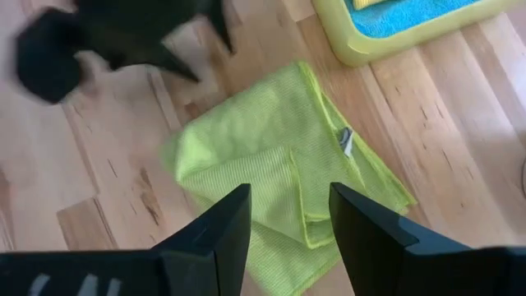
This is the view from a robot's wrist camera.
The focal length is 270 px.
Was the camera aimed too far left to have the yellow tray @ (358, 48) centred?

yes

Is it true that the part of the yellow tray @ (358, 48) is anywhere but the right half of the image?

no

Which side edge, right or left, could the blue towel @ (388, 17) reach with the shorter sideways trip?

right

